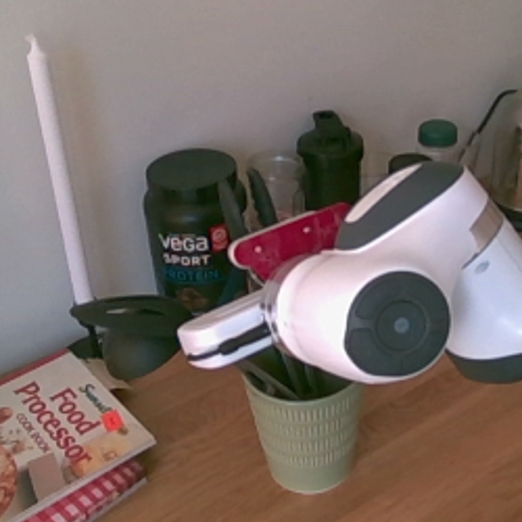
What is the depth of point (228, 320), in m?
0.665
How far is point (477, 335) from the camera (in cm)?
59.7
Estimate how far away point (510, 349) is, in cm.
59.7
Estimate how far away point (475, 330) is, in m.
0.596
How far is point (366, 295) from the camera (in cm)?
52.1
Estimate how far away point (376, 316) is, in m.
0.520
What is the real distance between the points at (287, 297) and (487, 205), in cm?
16.4
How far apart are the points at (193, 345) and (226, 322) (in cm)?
4.2
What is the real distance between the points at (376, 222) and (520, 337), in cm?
13.4
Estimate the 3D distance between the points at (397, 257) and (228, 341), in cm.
17.7
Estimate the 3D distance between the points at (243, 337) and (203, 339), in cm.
3.6
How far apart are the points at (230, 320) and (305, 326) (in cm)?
11.3
